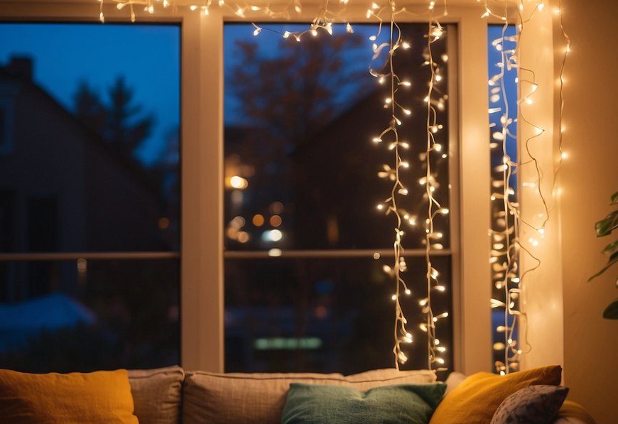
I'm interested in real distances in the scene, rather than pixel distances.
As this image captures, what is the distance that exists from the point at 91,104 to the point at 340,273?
1.41m

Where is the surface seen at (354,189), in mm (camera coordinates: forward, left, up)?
(3390, -212, 103)

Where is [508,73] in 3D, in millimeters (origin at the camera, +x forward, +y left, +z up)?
(3413, -939, 649)

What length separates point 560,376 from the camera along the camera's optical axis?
8.40 feet

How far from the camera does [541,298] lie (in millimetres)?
3115

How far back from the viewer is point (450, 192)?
3408 mm

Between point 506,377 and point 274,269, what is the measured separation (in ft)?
4.09

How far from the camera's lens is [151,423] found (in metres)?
2.74

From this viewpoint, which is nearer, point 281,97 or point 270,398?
point 270,398

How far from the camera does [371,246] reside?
3378mm

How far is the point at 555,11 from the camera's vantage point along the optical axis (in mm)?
3056

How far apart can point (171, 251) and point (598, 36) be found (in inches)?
82.0

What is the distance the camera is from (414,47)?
11.2 feet

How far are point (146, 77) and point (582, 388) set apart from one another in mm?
2364

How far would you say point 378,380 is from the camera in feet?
9.67

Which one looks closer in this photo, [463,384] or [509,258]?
[463,384]

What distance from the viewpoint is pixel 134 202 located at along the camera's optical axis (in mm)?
3340

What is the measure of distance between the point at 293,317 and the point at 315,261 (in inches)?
11.1

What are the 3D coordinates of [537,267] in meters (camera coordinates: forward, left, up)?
(3.12, -0.99, -0.24)

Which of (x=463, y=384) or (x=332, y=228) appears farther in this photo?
(x=332, y=228)

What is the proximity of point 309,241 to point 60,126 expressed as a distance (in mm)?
1272
